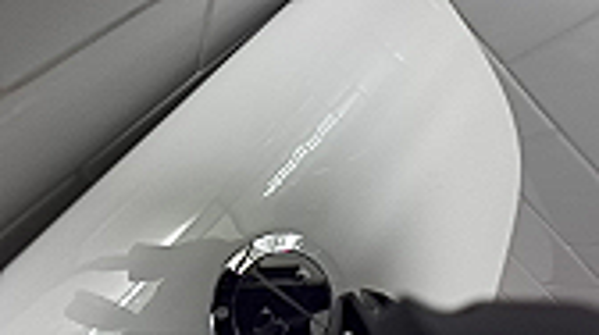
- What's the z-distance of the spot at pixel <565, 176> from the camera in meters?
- 0.316 m.
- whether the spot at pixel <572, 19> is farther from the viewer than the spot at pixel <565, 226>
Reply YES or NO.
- NO.
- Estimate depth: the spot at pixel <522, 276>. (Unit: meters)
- 0.466 m.
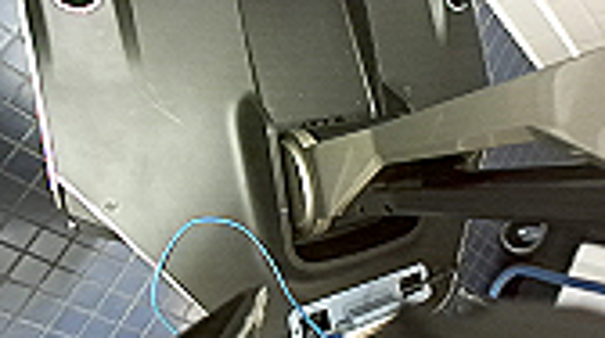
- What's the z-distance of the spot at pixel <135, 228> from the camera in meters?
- 0.342 m.
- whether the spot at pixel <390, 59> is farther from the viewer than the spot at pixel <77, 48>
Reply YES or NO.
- YES.
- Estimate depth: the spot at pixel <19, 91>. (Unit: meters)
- 0.552 m.
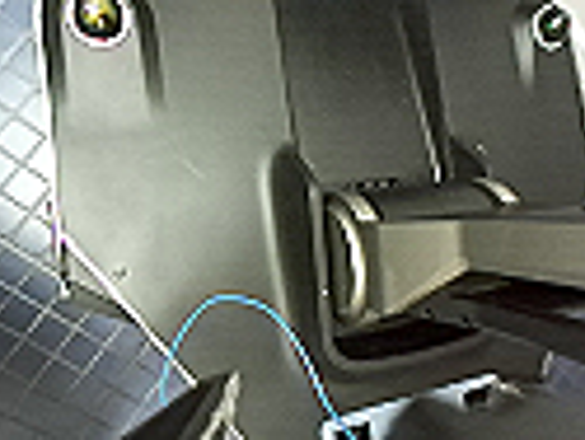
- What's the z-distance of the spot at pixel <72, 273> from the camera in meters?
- 0.359 m.
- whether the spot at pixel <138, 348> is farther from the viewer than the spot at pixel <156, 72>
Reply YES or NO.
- YES.
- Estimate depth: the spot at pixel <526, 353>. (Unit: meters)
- 0.488 m.
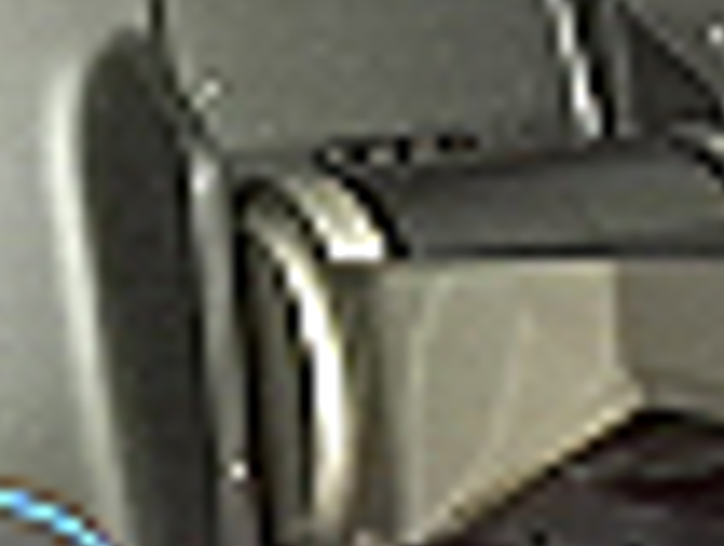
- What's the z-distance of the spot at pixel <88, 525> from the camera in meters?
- 0.381 m.
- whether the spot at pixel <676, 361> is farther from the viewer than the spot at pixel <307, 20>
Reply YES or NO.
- NO.
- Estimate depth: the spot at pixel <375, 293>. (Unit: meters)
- 0.315 m.
